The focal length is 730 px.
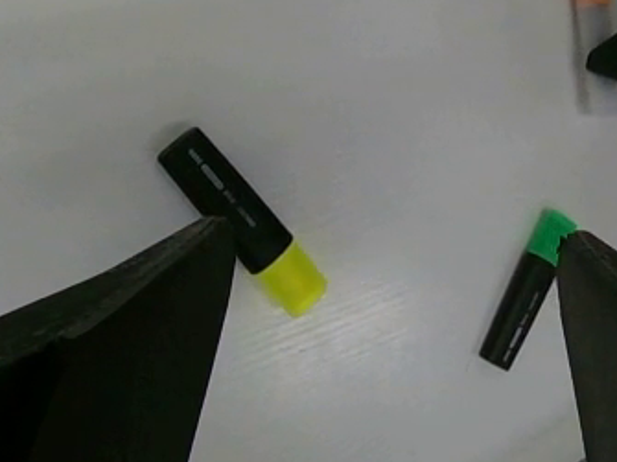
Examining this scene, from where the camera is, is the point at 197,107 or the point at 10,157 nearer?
the point at 10,157

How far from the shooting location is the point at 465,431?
452 mm

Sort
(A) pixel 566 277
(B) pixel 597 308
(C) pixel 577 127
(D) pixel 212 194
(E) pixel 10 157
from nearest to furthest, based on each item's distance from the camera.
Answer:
(B) pixel 597 308 < (A) pixel 566 277 < (E) pixel 10 157 < (D) pixel 212 194 < (C) pixel 577 127

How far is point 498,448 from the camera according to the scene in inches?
18.38

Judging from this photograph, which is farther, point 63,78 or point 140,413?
point 63,78

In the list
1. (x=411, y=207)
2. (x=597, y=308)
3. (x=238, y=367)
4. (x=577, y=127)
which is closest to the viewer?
(x=597, y=308)

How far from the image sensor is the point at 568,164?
465mm

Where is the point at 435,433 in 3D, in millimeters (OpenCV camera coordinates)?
(77, 121, 441)

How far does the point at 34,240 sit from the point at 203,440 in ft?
0.415

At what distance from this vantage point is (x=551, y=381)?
18.99 inches

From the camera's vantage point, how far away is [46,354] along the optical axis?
0.280ft

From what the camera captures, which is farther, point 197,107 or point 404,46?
point 404,46

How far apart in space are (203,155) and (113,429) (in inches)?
9.74

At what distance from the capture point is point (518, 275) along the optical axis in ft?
1.472

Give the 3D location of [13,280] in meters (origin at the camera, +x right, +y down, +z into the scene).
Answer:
(-0.120, 0.019, 0.323)

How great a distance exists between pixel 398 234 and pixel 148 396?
30.6 centimetres

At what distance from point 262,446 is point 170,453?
0.274 meters

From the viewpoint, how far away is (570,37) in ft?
1.485

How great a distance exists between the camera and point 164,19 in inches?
13.17

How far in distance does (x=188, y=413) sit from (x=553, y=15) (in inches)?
15.63

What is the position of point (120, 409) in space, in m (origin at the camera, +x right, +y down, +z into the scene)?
(-0.024, 0.024, 0.104)

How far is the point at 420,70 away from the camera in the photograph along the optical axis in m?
0.402

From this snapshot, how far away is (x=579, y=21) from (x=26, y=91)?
1.105 ft
